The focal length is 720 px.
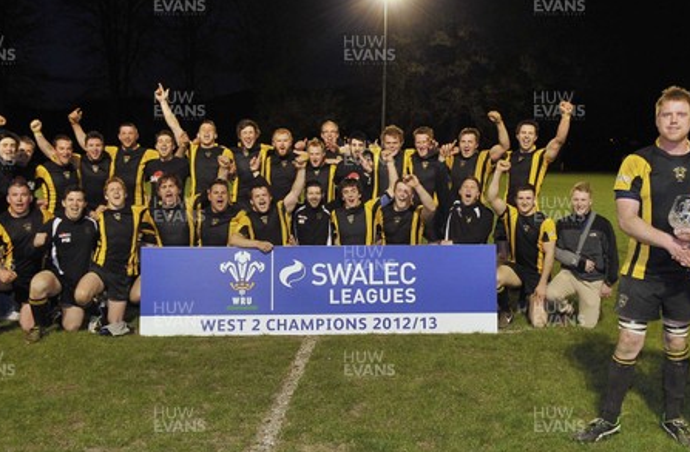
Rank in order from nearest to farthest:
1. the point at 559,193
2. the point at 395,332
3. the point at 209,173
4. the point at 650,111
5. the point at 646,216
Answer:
the point at 646,216 → the point at 395,332 → the point at 209,173 → the point at 559,193 → the point at 650,111

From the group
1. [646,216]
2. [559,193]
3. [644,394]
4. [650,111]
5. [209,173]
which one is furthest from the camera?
[650,111]

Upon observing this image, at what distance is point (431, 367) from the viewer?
22.9ft

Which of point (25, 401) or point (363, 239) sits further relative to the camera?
point (363, 239)

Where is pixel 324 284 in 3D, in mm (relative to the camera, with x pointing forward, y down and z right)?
(8271, 666, -225)

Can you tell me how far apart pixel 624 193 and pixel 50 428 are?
467cm

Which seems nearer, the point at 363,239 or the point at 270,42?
the point at 363,239

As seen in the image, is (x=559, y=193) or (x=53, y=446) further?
(x=559, y=193)

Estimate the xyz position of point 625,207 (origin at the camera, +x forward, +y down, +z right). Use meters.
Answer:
(4.97, -0.13, 1.96)

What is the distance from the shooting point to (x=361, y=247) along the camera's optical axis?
824 cm

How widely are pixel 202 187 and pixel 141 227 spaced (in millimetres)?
1706

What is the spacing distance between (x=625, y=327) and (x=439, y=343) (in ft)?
9.30

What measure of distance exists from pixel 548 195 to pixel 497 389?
22.1 metres

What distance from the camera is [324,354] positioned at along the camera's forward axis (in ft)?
24.7

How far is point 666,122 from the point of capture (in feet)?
15.9

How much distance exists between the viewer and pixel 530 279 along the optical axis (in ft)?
28.8

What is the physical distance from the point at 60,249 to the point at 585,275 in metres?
6.19

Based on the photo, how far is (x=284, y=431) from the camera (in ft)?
18.3

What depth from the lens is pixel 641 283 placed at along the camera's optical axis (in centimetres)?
513

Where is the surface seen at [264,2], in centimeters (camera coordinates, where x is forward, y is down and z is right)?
(5016, -1543, -551)

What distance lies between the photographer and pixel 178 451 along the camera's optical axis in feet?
17.3

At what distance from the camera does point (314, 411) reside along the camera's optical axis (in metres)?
5.96

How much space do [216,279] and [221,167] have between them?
219cm
